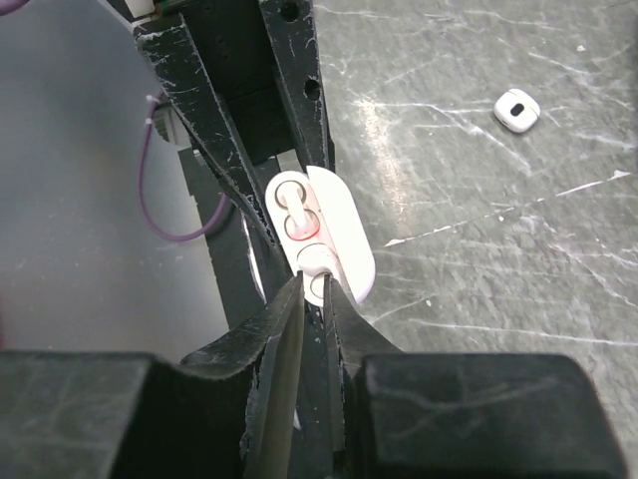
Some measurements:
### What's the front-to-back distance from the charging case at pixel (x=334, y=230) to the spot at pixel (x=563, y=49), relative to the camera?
about 0.347 m

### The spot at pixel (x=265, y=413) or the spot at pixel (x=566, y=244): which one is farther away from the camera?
the spot at pixel (x=566, y=244)

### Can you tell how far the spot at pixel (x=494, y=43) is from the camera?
about 0.527 m

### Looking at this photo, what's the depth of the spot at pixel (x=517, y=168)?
about 0.506 m

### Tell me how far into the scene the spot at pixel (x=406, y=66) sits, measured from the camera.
about 0.531 m

